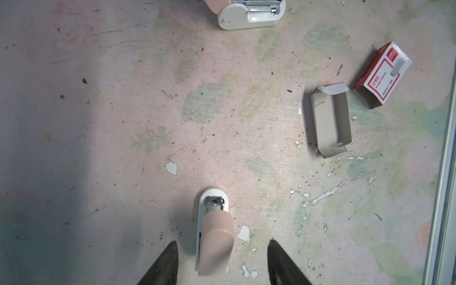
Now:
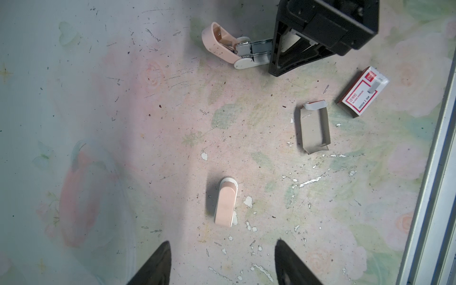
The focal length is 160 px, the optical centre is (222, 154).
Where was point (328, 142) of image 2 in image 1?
[348, 141]
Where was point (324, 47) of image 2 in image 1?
moved
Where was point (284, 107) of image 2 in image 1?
[290, 91]
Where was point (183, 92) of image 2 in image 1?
[131, 60]
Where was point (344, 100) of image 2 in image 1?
[366, 84]
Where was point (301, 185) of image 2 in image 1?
[314, 201]
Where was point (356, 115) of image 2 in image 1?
[377, 105]
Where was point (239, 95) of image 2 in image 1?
[225, 70]
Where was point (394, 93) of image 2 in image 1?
[409, 80]
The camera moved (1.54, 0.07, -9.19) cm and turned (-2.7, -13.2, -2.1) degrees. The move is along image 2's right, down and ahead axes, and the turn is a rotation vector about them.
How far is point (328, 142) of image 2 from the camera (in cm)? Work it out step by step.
Match in image 1: (348, 141)
Lens distortion: small
With the camera's turn undone = (348, 141) rotated by (2.7, 13.2, 2.1) degrees = (424, 136)
Disparity in x = 424 - 328 = 96 px
Pixels from centre = 424 - 222 = 202 px
Depth = (focal length * move right - pixels from centre * move ahead) / disparity = (160 * 1.54 - 202 * (-9.19)) / 96 = (246.4 - (-1856.38)) / 96 = 2102.78 / 96 = 21.9 cm
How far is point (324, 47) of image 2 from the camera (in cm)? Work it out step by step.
Match in image 1: it moved, so can't triangulate
Estimated depth: about 14.5 cm
